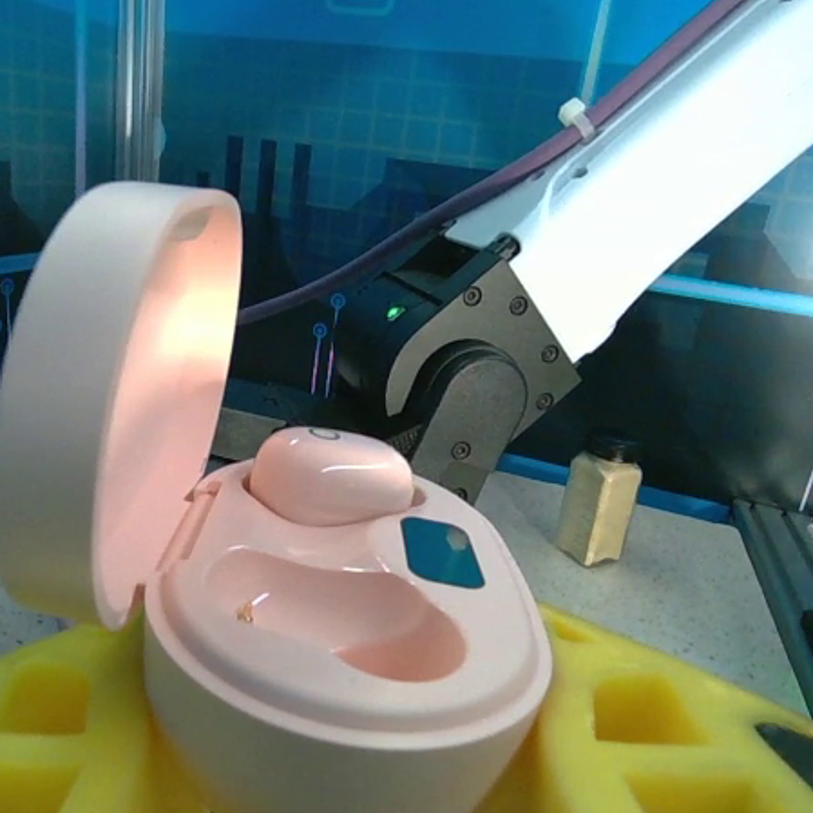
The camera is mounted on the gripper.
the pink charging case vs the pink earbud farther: The pink earbud
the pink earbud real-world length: 0.019 m
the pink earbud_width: 0.011 m
